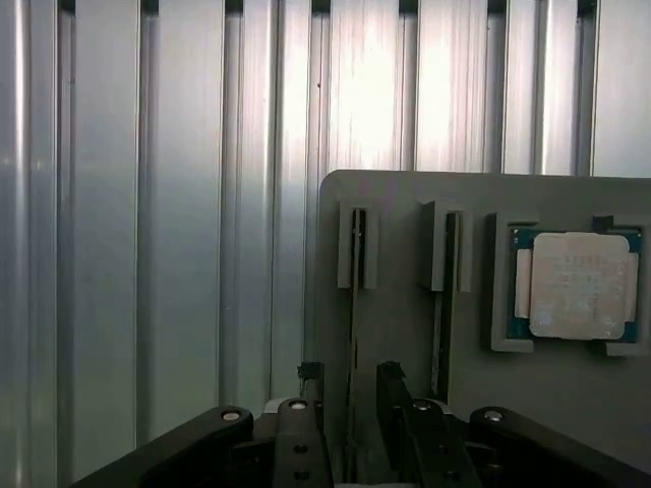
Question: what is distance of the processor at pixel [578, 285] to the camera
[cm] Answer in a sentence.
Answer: The distance from the camera to the processor at pixel [578, 285] is 15.9 centimetres.

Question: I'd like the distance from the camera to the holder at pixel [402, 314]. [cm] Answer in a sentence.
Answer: The camera sees the holder at pixel [402, 314] at a depth of 17.6 centimetres.

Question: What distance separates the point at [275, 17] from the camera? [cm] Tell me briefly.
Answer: The point at [275, 17] sits 18.2 centimetres from the camera.

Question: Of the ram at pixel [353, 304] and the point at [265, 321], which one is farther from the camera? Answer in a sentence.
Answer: Of the point at [265, 321] and the ram at pixel [353, 304], the one with the larger depth is the point at [265, 321].

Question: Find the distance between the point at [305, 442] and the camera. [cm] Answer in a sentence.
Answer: In camera coordinates, the point at [305, 442] has a depth of 8.6 centimetres.

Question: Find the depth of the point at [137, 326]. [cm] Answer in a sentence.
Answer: In camera coordinates, the point at [137, 326] has a depth of 18.6 centimetres.

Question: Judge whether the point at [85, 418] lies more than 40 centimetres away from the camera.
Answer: no

